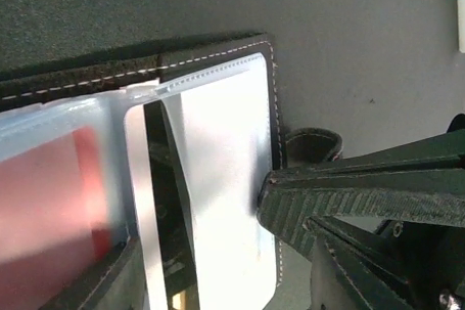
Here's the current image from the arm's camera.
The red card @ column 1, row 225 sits 5 cm from the gripper's fingertips.
